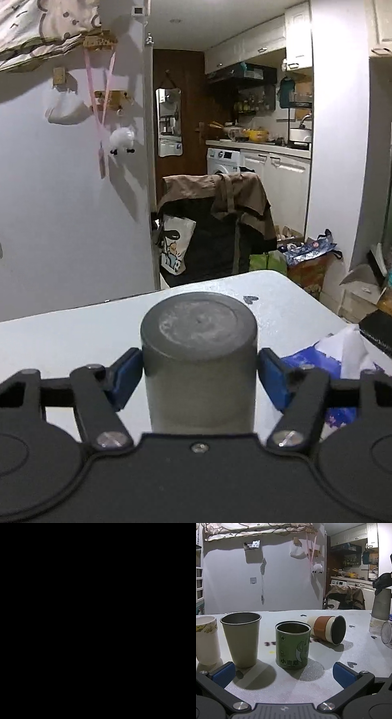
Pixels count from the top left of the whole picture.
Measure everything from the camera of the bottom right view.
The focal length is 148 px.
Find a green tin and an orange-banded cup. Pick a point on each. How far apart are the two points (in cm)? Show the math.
Green tin: at (293, 644), depth ≈ 27.4 cm
Orange-banded cup: at (329, 628), depth ≈ 36.4 cm
Offset in the image plane ≈ 10.3 cm
Depth offset = 36.4 − 27.4 = 9.0 cm
Total distance = √(offset in the image plane² + depth offset²) = √(10.3² + 9.0²) = 13.7 cm
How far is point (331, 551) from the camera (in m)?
3.082
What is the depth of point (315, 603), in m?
1.362
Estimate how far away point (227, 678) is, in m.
0.120
